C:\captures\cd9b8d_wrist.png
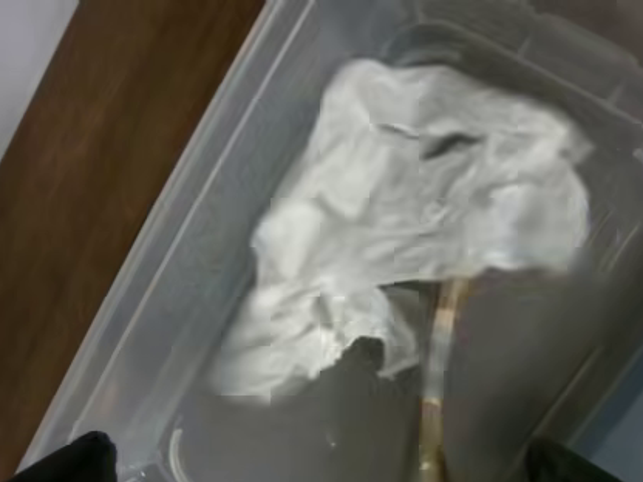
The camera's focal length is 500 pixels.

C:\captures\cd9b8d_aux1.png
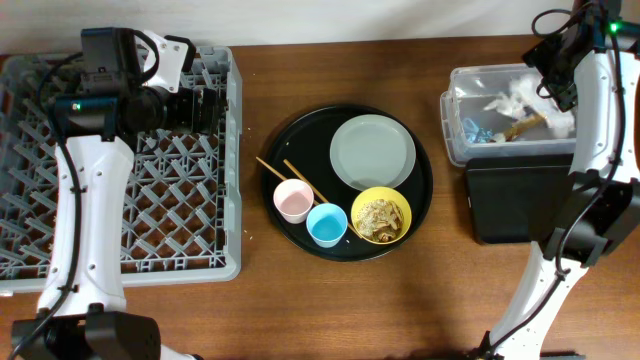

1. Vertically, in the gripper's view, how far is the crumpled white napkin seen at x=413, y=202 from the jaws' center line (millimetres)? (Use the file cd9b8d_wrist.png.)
8 mm up
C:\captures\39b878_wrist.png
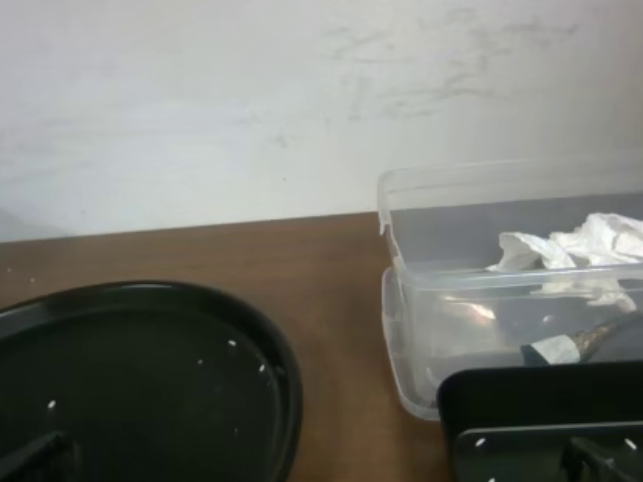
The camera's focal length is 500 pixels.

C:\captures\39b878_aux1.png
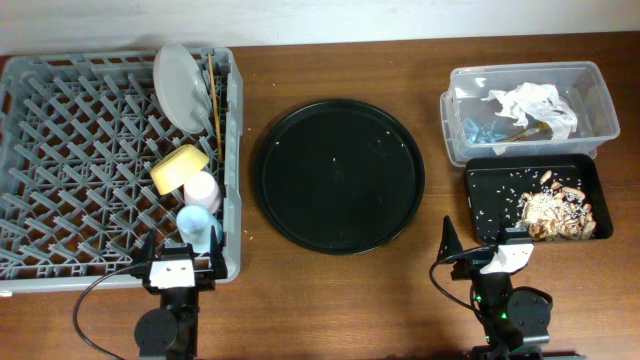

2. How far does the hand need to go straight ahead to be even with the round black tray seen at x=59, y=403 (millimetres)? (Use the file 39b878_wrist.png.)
221 mm
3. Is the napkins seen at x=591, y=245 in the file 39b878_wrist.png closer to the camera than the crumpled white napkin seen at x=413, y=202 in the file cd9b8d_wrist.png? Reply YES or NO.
NO
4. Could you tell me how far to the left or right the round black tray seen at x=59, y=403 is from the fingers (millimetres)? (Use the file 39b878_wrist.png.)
190 mm left
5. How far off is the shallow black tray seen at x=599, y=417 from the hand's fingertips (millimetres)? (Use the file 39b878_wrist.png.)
268 mm
